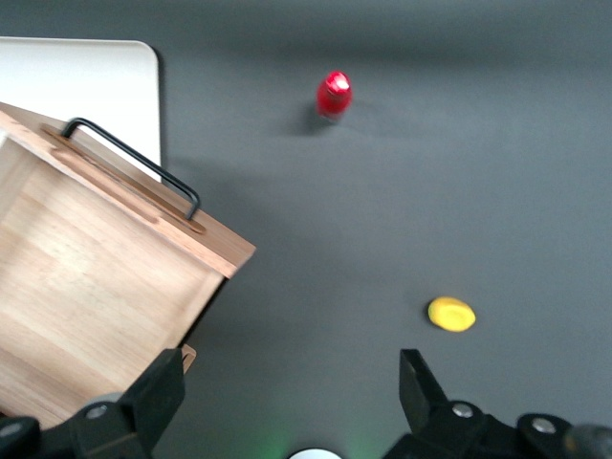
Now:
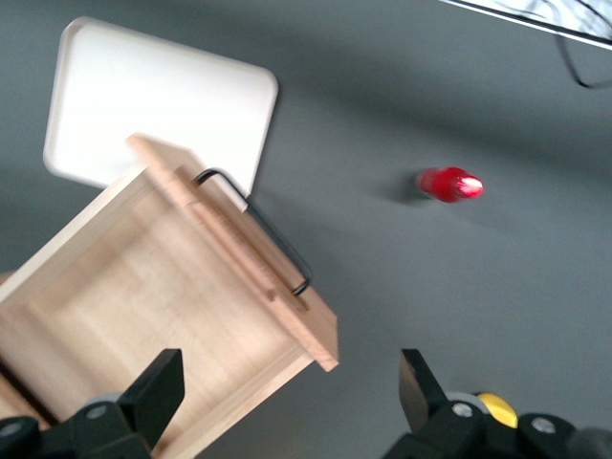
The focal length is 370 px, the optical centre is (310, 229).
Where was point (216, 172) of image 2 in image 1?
[82, 123]
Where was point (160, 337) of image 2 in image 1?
[85, 308]
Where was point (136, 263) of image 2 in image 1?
[41, 242]
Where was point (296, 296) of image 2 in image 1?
[189, 221]
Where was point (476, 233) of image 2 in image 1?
[386, 145]
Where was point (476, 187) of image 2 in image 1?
[344, 82]
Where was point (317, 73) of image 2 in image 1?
[192, 31]
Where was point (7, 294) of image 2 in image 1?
out of view
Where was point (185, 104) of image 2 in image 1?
[74, 95]
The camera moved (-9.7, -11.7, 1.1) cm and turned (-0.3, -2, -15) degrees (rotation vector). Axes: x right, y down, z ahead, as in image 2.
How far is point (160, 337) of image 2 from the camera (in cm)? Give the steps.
Same point in image 1: (85, 308)
Lens distortion: small
Corrected for the turn = (85, 308) rotated by (0.3, 2, 15) degrees = (90, 246)
Shift in y = 246 - 337 = -91 px
Pixels from centre = 246 - 229 = 17 px
Depth = (focal length · move down - pixels from centre · move ahead) / shift = (370 · (-11.7) - 17 · 1.1) / (-91) = (-4329 - 18.7) / (-91) = -4347.7 / (-91) = 47.8 cm
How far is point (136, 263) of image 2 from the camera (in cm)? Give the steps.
Same point in image 1: (41, 242)
Lens distortion: small
Corrected for the turn = (41, 242) rotated by (0.3, 2, 15) degrees = (66, 173)
Shift in y = 173 - 263 = -90 px
Pixels from centre = 173 - 229 = -56 px
Depth = (focal length · move down - pixels from centre · move ahead) / shift = (370 · (-11.7) - (-56) · 1.1) / (-90) = (-4329 - (-61.6)) / (-90) = -4267.4 / (-90) = 47.4 cm
